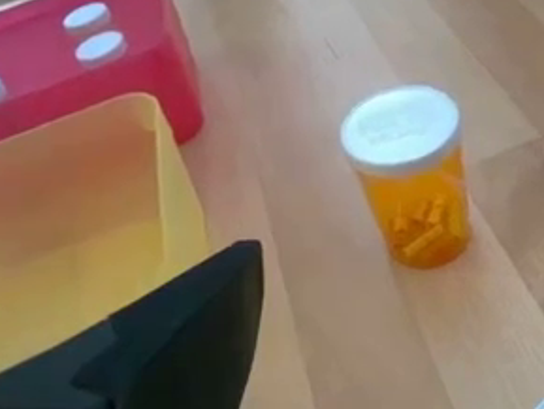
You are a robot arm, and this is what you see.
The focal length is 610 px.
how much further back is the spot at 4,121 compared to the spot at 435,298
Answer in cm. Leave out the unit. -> 9.6
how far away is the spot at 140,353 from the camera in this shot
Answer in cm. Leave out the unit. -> 6.8
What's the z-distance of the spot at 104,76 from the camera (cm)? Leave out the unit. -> 33.3
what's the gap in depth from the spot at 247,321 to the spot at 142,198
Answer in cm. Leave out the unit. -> 23.1
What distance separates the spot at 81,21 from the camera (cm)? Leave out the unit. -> 38.2
